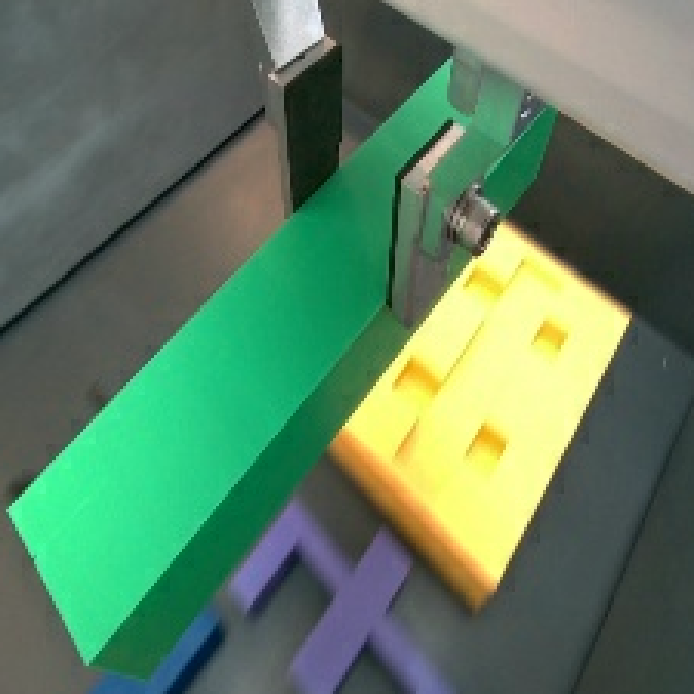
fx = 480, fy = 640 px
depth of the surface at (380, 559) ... 363 mm.
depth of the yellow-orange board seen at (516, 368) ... 409 mm.
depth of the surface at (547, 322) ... 435 mm.
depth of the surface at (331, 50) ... 143 mm.
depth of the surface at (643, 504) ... 418 mm.
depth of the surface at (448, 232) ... 118 mm.
